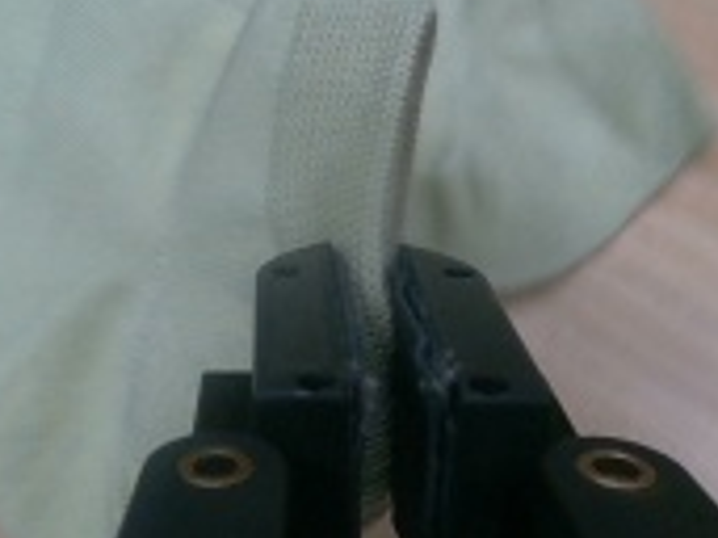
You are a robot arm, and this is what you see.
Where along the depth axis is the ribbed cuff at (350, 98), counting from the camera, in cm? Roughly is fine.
10
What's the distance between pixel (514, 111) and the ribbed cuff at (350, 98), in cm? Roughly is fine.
10
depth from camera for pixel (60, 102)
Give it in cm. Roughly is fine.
16
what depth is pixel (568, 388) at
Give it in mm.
171
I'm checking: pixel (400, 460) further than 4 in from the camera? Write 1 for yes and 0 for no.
0
